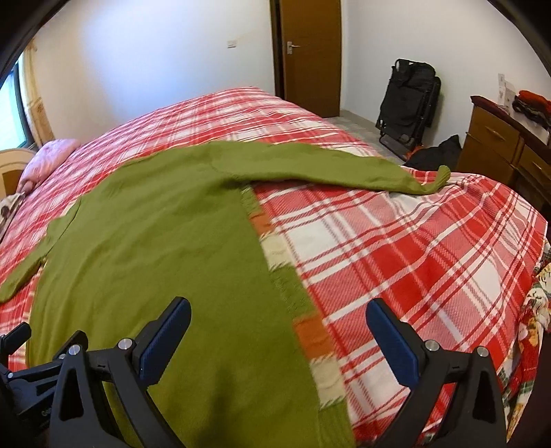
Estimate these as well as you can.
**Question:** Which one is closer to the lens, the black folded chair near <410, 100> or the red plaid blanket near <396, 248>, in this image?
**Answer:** the red plaid blanket

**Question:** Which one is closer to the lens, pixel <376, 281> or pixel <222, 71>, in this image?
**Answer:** pixel <376, 281>

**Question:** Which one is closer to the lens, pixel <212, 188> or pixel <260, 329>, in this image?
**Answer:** pixel <260, 329>

